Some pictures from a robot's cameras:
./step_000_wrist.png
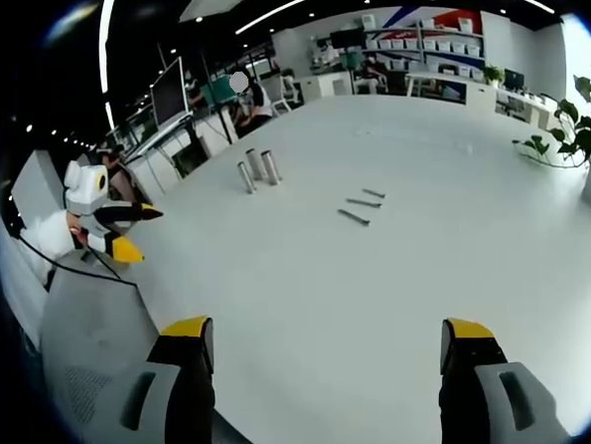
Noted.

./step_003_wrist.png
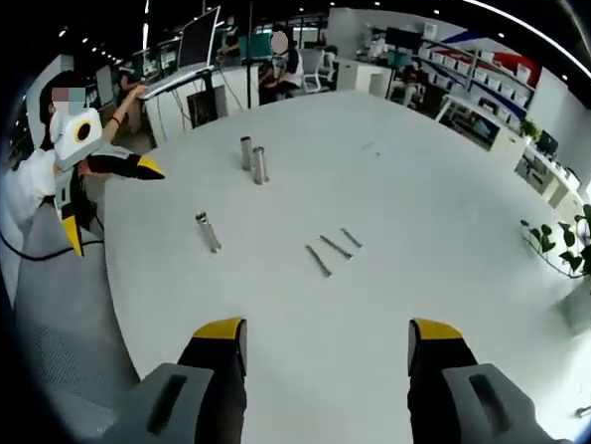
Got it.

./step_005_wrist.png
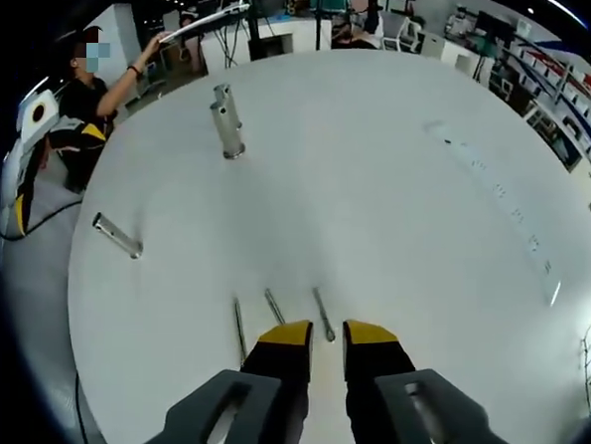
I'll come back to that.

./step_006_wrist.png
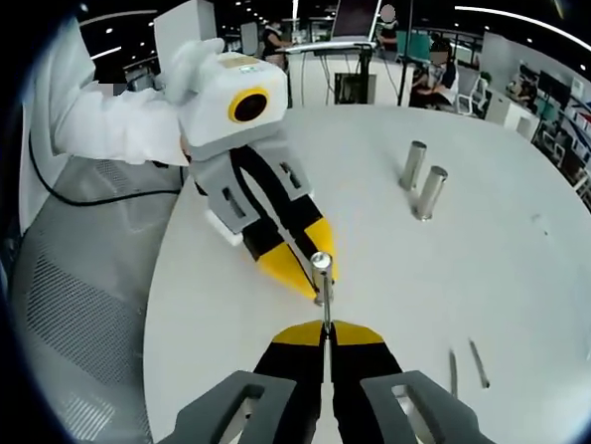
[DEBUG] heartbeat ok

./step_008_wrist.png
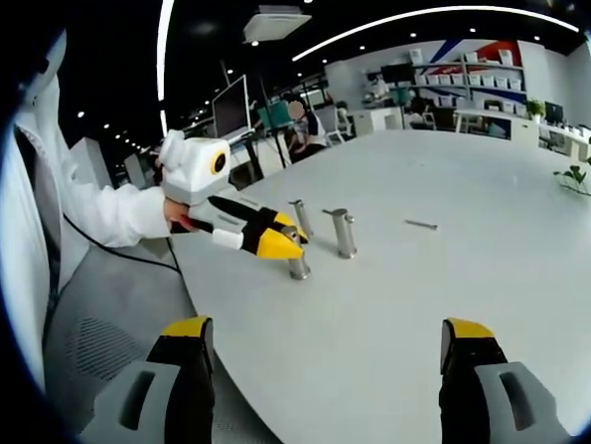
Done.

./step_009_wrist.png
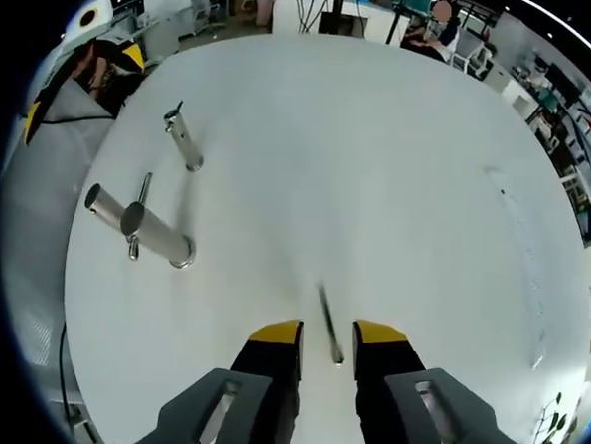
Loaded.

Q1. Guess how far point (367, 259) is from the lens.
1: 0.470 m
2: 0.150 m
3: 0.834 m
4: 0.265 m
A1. 2

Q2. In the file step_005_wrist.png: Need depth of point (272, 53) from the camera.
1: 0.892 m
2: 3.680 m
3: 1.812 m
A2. 3

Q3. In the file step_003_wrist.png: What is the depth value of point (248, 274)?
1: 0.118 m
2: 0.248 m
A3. 2

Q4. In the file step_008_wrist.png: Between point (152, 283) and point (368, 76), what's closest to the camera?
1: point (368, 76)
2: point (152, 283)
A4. 2

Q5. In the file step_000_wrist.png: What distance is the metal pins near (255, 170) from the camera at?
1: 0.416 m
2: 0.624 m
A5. 1

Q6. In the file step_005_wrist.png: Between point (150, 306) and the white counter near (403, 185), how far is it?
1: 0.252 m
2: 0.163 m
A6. 1

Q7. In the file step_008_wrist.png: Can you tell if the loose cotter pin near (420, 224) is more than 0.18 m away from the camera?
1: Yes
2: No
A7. 1

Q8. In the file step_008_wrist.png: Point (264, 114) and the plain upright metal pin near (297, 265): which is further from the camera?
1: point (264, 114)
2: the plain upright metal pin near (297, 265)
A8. 1

